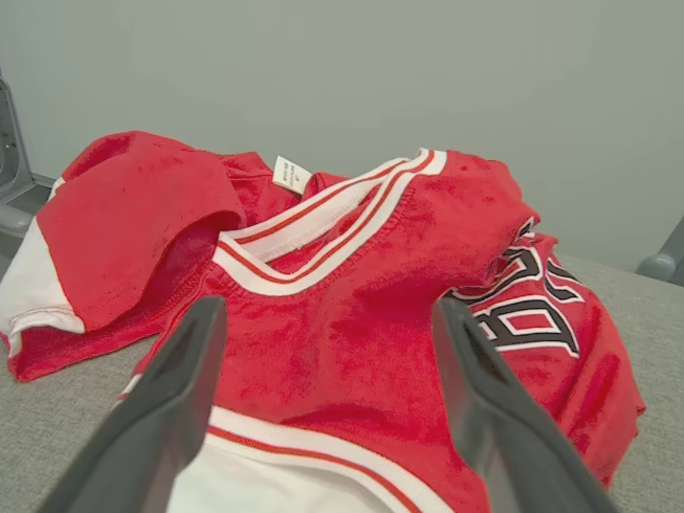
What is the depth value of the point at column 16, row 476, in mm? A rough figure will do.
193

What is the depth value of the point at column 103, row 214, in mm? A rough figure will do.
292

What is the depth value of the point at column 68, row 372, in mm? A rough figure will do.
237

